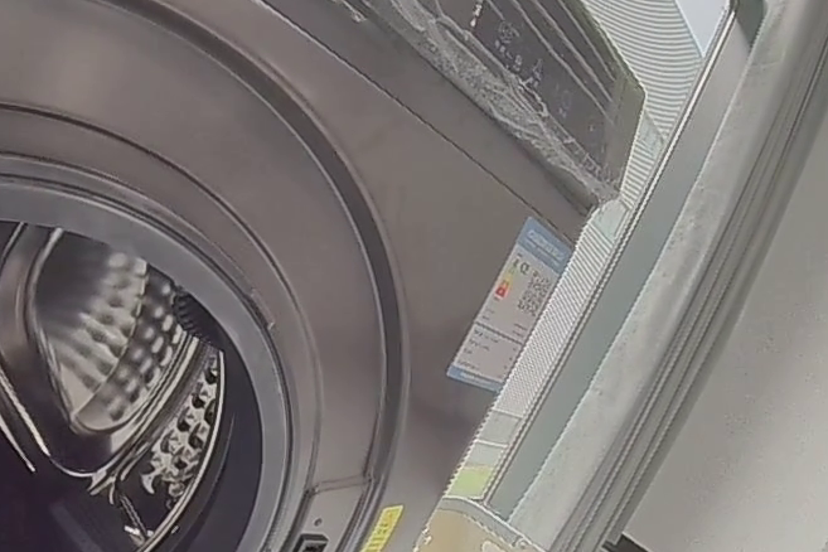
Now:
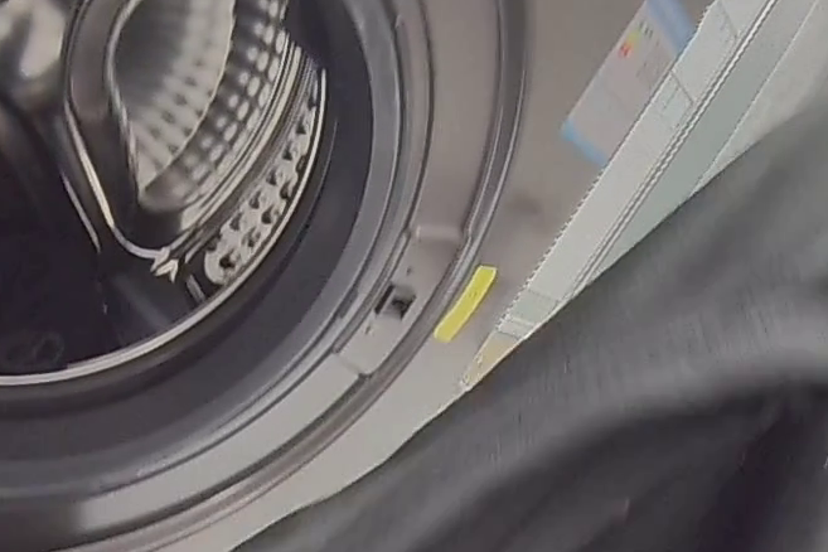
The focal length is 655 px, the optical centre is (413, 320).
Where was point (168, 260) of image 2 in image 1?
[104, 478]
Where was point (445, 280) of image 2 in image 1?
[354, 522]
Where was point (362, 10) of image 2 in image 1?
[233, 323]
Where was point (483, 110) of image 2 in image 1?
[367, 375]
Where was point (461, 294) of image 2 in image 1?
[372, 531]
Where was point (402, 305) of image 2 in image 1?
[315, 551]
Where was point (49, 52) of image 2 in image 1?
out of view
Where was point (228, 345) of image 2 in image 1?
out of view
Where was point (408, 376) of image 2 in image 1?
out of view
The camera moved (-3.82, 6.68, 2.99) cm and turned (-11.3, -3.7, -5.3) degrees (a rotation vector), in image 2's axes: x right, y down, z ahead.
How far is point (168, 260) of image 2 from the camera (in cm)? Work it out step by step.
In image 1: (104, 478)
Lens distortion: too large to triangulate
Depth by eye ≈ 60.7 cm
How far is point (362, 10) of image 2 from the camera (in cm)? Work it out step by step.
In image 1: (233, 323)
Lens distortion: too large to triangulate
Depth by eye ≈ 25.7 cm
